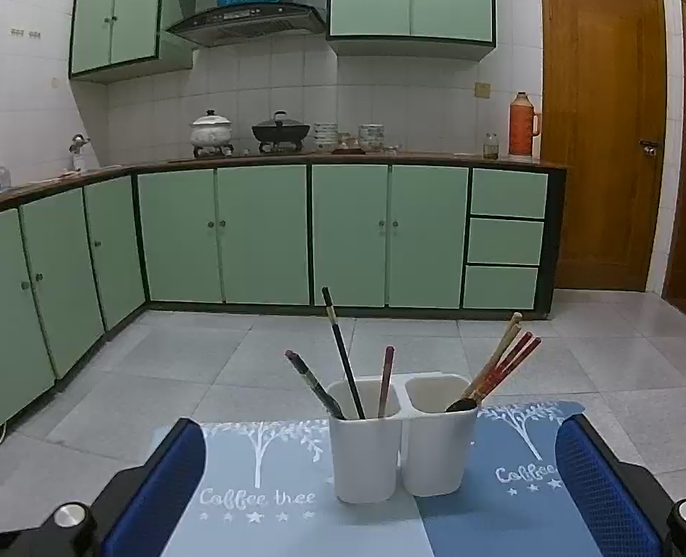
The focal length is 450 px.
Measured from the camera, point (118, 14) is 6.2 feet away.
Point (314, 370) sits 5.6 feet from the camera.
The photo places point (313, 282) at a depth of 7.1 feet.
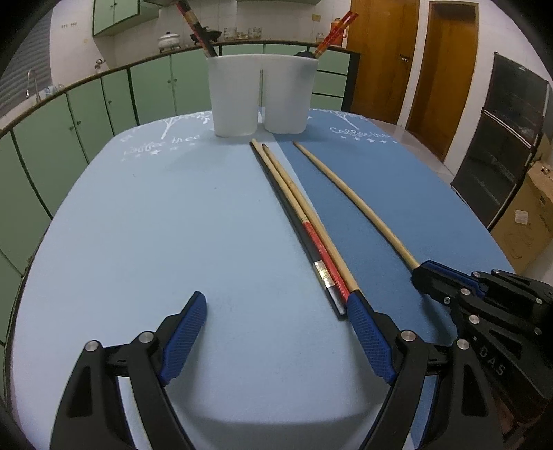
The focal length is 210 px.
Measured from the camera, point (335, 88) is 5.0 feet away.
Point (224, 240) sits 0.5 feet from the camera.
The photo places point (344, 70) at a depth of 4.5 feet.
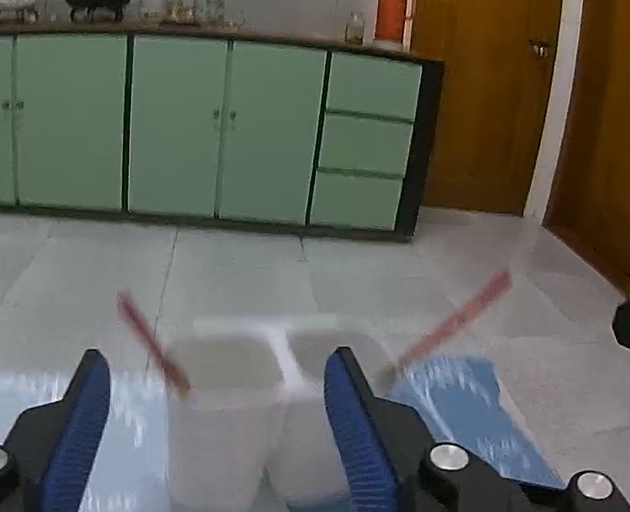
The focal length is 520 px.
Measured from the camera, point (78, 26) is 5.3 feet away.
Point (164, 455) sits 1.2 feet from the camera.
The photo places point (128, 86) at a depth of 5.7 feet.
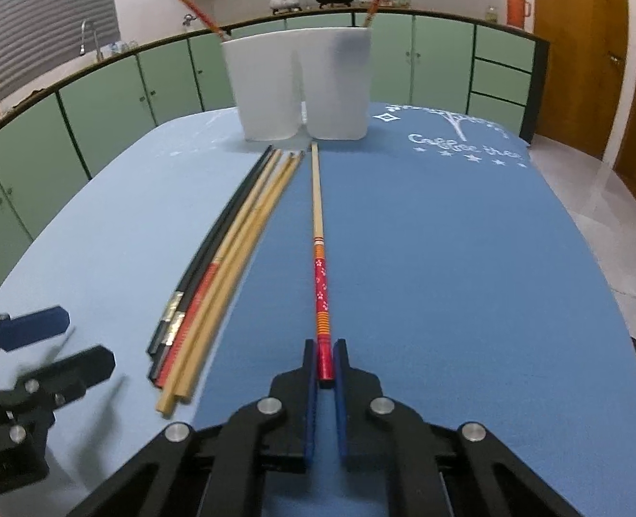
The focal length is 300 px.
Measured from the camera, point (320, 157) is 0.9 feet away.
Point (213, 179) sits 0.8 feet from the camera.
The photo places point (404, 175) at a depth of 0.8 feet.
